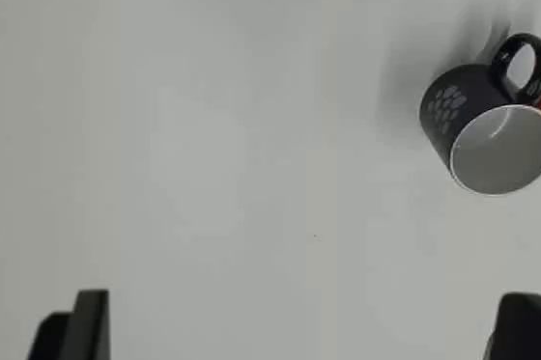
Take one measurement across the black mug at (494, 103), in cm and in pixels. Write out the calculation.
True size ≈ 11.5 cm
Edges: (472, 64), (536, 177)
Size in the image = sqrt((536 - 472)^2 + (177 - 64)^2) = 130 px
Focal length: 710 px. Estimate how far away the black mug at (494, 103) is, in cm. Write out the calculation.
Depth = focal length * true size / size in the image = 710 * 11.5 / 130 = 62.8 cm
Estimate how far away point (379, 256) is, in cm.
74.3
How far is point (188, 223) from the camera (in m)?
0.74
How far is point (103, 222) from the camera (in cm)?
75.2
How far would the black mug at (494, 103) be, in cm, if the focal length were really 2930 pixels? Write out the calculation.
Depth = focal length * true size / size in the image = 2930 * 11.5 / 130 = 259.2 cm
